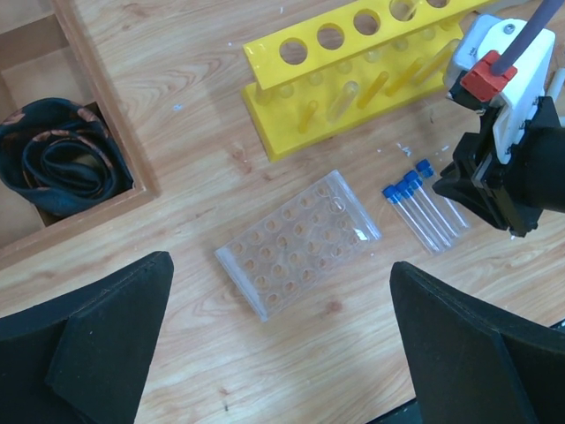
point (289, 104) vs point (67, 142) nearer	point (67, 142)
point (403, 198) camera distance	380 millimetres
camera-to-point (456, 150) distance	264 millimetres
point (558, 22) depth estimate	413 millimetres
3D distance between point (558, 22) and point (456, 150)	285 millimetres
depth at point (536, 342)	71 millimetres
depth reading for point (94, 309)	90 millimetres
